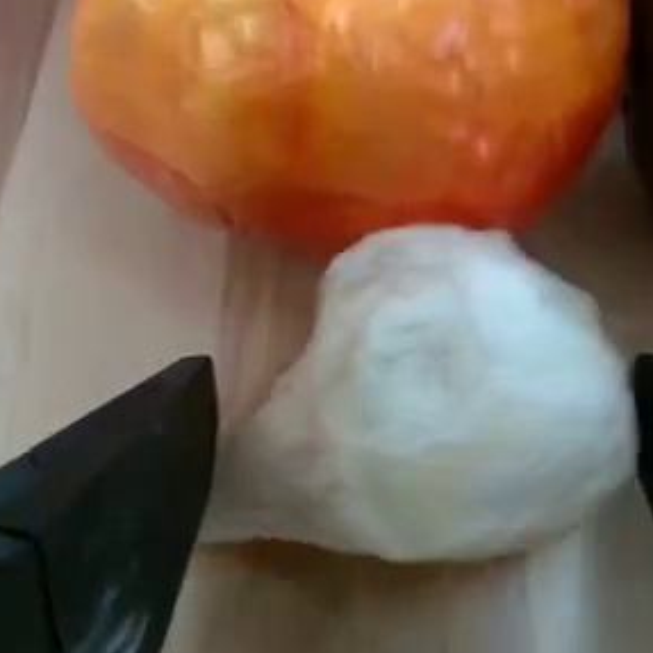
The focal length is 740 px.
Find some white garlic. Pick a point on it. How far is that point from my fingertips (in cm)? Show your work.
Where the fingertips would meet: pixel (421, 392), depth: about 10.9 cm
White garlic: pixel (444, 399), depth: about 7.8 cm
Ahead = object depth - fingertip depth = 7.8 - 10.9 = -3.1 cm
Right of the fingertips: about -0.1 cm
Down from the fingertips: about -0.5 cm
Straight-line distance = sqrt(ahead^2 + right^2 + down^2) = sqrt((-3.1)^2 + (-0.1)^2 + (-0.5)^2) = 3.1 cm
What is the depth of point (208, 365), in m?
0.102
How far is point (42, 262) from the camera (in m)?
0.133
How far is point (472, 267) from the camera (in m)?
0.081
